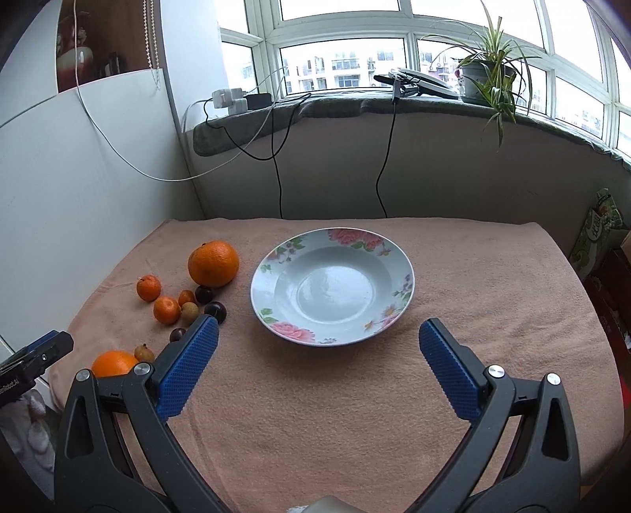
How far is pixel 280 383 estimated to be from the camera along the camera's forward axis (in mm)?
192

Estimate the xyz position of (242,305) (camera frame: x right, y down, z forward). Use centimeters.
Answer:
(-9.1, 6.8, 28.1)

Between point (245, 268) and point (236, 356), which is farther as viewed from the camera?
point (245, 268)

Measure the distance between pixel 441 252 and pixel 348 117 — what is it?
1.009 feet

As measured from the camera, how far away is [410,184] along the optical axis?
471 millimetres

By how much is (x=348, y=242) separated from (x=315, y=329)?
131 mm

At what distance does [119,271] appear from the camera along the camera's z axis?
36.2cm

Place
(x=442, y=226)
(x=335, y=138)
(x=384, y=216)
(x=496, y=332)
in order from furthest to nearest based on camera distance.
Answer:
(x=384, y=216) → (x=335, y=138) → (x=442, y=226) → (x=496, y=332)

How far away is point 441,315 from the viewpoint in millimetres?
227

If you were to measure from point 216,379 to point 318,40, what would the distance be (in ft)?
4.326

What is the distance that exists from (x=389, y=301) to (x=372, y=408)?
0.108 meters

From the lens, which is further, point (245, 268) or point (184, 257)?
point (184, 257)

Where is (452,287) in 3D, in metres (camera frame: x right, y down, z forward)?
(0.161, 0.045, 0.254)

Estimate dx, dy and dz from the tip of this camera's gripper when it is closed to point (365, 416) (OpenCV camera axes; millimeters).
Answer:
(38, 97, 30)

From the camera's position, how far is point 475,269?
26.9 centimetres

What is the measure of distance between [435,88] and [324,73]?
0.707 m

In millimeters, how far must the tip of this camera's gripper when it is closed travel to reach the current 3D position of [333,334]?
92

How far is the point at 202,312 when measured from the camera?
0.276 m

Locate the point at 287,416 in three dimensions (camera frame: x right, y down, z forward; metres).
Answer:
(-0.025, 0.139, 0.167)

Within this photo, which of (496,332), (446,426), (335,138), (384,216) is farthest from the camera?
(384,216)

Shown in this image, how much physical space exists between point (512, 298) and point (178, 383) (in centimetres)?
32.3

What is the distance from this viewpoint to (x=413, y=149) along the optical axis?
428mm

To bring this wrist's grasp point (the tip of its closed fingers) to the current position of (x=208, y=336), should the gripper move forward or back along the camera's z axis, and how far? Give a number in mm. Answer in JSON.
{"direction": "back", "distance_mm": 34}

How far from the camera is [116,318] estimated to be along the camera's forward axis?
0.268m

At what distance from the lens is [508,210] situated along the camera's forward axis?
0.444 metres

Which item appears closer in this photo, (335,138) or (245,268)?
(245,268)

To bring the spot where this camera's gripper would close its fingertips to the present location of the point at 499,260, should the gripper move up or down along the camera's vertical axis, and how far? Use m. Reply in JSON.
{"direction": "up", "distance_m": 0.022}
